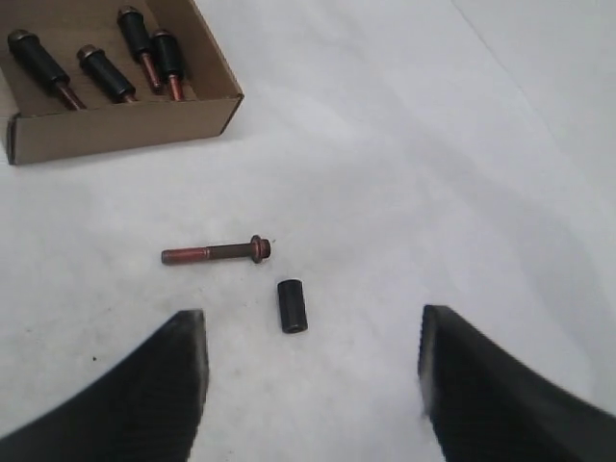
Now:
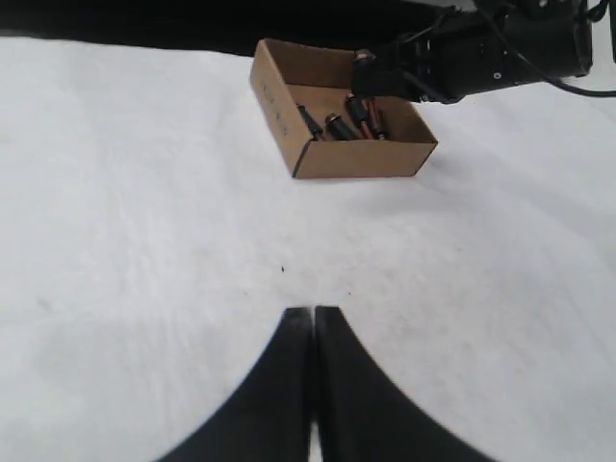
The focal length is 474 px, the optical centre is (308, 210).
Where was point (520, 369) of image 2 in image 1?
[331, 399]
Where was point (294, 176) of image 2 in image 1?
[12, 162]
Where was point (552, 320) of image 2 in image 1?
[377, 316]
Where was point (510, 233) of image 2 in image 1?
[341, 202]
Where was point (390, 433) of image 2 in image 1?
on the gripper
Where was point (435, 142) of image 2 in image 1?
[240, 96]
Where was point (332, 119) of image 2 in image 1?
[88, 55]
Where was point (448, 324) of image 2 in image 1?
[244, 361]
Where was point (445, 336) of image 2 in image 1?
[238, 381]
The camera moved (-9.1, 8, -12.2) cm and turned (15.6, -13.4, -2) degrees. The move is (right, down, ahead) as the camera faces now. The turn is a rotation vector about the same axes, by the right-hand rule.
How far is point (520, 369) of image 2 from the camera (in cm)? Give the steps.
Same point in image 1: (331, 399)
Lens distortion: small
With the camera's turn undone = (331, 399) rotated by (-15.6, 13.4, 2) degrees = (450, 588)
Parallax in y = 588 - 369 = 219 px
Pixels from centre = 588 - 210 = 378 px
Depth = (focal length * move down - pixels from centre * move ahead) / parallax = (474 * 8 - 378 * (-12.2)) / 219 = (3792 - (-4611.6)) / 219 = 8403.6 / 219 = 38.4 cm
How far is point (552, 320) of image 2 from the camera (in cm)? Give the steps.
Same point in image 1: (377, 316)
Lens distortion: small
With the camera's turn undone = (377, 316) rotated by (-15.6, 13.4, 2) degrees = (505, 483)
Parallax in y = 483 - 320 = 163 px
Pixels from centre = 483 - 210 = 273 px
Depth = (focal length * move down - pixels from centre * move ahead) / parallax = (474 * 8 - 273 * (-12.2)) / 163 = (3792 - (-3330.6)) / 163 = 7122.6 / 163 = 43.7 cm
